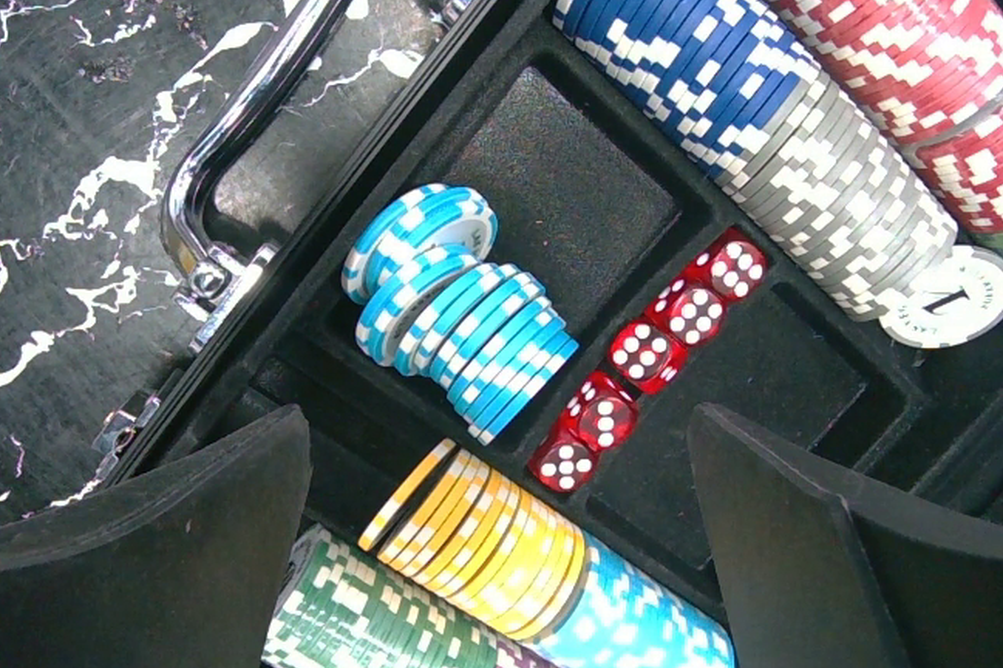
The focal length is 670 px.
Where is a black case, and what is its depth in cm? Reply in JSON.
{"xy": [510, 121], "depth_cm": 19.1}
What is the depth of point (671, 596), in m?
0.219
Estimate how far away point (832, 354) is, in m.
0.232
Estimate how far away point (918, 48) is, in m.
0.168
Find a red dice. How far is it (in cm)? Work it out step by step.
Position in the image: (646, 354)
Edge pixels: (619, 332), (673, 377)
Size in the image = sqrt((673 - 619)**2 + (377 - 332)**2) = 70 px
True size ~ 2.1 cm
Distance = focal length * true size / size in the image = 670 * 2.1 / 70 = 20.1 cm
